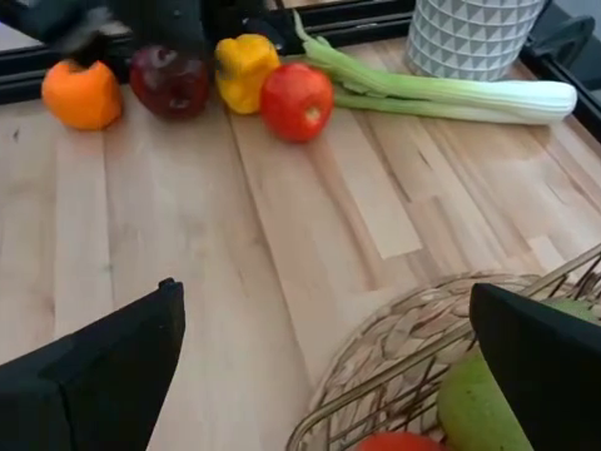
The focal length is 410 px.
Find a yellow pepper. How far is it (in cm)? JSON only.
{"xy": [246, 70], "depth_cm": 41.4}
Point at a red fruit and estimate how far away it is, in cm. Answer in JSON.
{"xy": [297, 100], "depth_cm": 38.7}
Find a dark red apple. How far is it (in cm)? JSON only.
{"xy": [172, 77], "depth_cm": 40.8}
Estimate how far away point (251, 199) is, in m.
0.395
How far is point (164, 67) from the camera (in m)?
0.406
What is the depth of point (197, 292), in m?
0.342
